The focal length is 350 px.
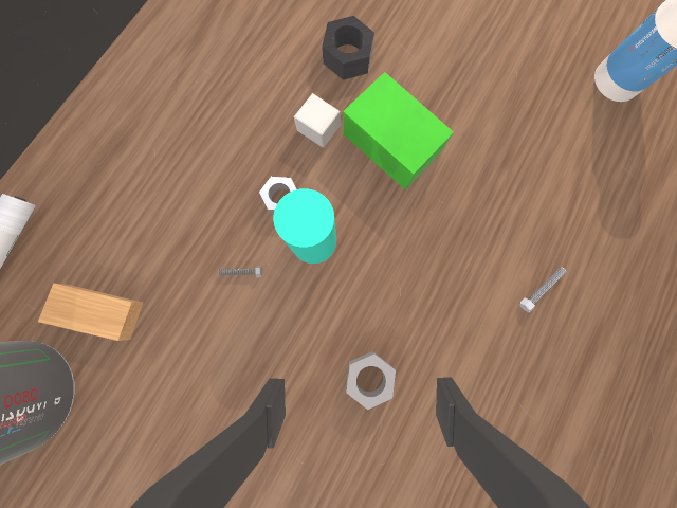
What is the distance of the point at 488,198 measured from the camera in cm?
27.7

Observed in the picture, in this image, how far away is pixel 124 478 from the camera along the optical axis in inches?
9.81

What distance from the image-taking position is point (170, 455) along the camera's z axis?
0.251 metres

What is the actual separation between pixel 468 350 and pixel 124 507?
0.258 meters

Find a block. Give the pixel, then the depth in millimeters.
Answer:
[395, 130], 252 millimeters

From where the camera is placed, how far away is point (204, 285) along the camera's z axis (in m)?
0.270

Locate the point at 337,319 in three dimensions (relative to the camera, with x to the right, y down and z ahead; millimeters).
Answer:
(1, 49, 264)

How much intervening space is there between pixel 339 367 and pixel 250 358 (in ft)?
0.212

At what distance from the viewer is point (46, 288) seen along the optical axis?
0.890 ft

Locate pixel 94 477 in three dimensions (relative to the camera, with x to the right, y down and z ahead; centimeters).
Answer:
(-16.2, 15.0, 25.0)

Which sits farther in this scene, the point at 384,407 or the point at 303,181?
the point at 303,181

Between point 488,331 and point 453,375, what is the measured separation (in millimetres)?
43

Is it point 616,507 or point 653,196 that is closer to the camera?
point 616,507

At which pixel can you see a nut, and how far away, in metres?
(274, 187), 0.273 metres

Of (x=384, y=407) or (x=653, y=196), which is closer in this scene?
(x=384, y=407)

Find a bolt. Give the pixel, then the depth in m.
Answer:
(241, 271), 0.265 m

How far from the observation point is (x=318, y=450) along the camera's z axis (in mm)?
249

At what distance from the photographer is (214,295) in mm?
268

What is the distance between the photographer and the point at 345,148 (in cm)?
28.6

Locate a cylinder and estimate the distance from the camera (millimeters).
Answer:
(307, 224), 205 millimeters

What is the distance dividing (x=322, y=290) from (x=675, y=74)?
375mm
